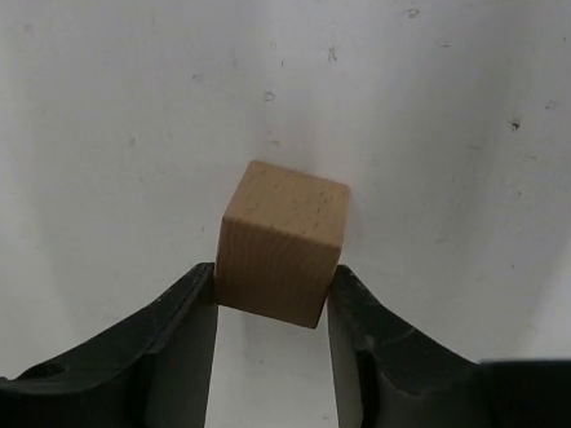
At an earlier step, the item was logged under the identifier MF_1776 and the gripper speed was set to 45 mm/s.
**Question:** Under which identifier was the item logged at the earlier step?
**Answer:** MF_1776

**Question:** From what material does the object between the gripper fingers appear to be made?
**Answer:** Wood

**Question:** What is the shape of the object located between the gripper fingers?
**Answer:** A cube-like block

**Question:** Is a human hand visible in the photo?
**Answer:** No, there is no human hand visible in the photo.

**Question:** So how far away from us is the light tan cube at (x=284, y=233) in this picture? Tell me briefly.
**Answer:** Roughly 4.6 inches from the viewpoint.

